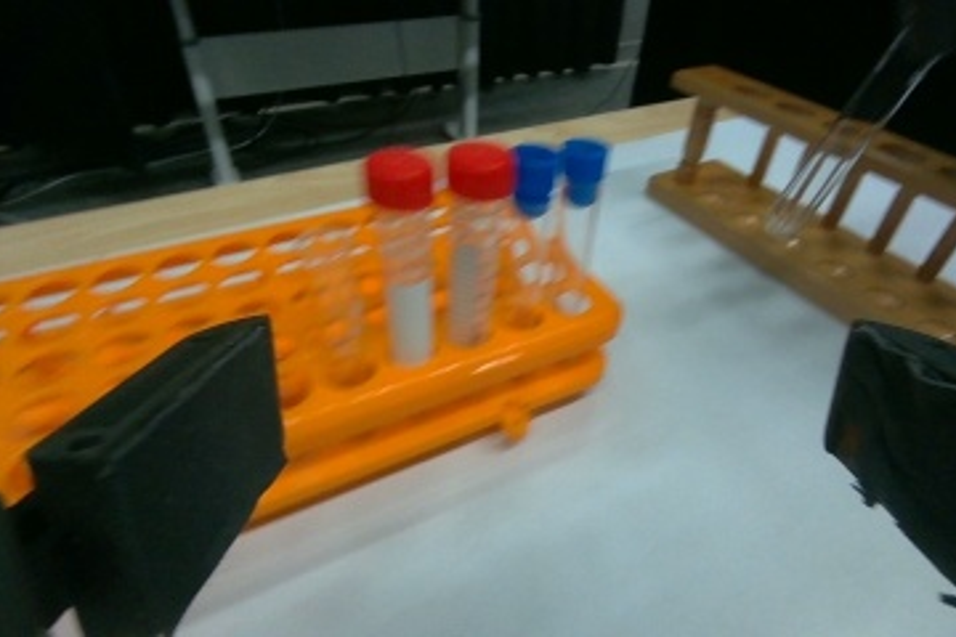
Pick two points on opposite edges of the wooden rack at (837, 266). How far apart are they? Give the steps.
Real size ≈ 9.1 cm
Edges: (834, 313), (901, 140)
Size in pixels = √((901 − 834)² + (313 − 140)²) = 186 px
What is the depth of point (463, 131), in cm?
184.9
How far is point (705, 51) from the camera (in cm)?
127.2
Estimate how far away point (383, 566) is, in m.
0.195
